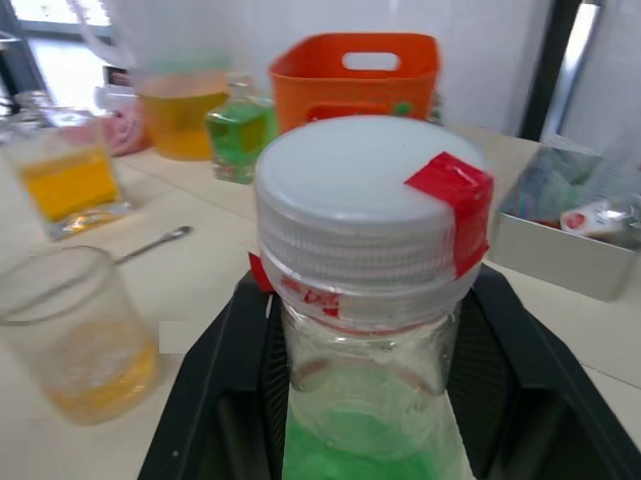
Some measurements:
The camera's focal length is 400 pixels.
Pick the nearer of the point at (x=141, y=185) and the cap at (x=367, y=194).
The cap at (x=367, y=194)
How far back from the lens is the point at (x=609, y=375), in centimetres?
Approximately 26.5 cm
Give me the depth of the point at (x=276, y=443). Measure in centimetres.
Approximately 6.5 cm
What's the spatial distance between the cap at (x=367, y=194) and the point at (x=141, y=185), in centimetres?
Approximately 52.0 cm
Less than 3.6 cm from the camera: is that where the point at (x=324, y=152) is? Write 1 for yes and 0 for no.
0
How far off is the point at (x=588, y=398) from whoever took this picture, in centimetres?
Approximately 5.8 cm
